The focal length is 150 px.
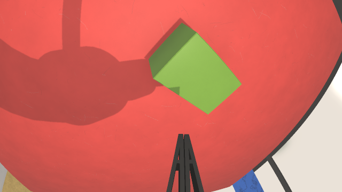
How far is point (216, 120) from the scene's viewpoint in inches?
11.87

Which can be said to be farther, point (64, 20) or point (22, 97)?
point (22, 97)

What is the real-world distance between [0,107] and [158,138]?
0.339 metres

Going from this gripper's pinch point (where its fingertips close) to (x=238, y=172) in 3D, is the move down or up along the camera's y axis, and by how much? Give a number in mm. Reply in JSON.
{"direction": "down", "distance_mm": 325}

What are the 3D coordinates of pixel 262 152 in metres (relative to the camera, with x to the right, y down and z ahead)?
(0.393, 0.244, 0.539)

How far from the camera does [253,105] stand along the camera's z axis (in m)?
0.303

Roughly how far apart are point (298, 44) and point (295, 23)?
5.5 cm

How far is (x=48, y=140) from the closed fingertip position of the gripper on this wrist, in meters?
0.294

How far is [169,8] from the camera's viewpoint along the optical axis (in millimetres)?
155

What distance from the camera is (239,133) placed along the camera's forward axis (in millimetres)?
364

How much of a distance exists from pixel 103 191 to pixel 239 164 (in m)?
0.541

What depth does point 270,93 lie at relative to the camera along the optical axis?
11.60 inches

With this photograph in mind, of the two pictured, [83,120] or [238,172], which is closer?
[83,120]

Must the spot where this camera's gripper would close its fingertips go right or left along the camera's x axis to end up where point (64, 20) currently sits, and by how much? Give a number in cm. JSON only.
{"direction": "left", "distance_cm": 13.3}

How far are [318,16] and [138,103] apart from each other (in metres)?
0.423

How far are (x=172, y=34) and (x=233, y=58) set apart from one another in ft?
0.351

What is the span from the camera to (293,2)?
0.167 metres

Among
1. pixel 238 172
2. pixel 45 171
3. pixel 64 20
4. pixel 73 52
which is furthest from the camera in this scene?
pixel 238 172

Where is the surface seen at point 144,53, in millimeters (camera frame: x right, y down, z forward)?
(-34, -53, 184)

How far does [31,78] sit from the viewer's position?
155 millimetres

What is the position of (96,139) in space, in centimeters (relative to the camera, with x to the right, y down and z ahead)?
(-14.3, 8.3, 25.9)

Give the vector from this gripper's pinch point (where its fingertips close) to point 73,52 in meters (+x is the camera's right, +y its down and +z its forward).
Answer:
(-0.132, -0.088, 0.036)

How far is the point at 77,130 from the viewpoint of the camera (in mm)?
235

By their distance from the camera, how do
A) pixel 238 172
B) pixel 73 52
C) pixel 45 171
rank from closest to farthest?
1. pixel 73 52
2. pixel 45 171
3. pixel 238 172

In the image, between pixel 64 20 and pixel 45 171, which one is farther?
pixel 45 171

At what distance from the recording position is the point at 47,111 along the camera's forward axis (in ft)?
0.643

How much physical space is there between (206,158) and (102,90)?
0.344 m
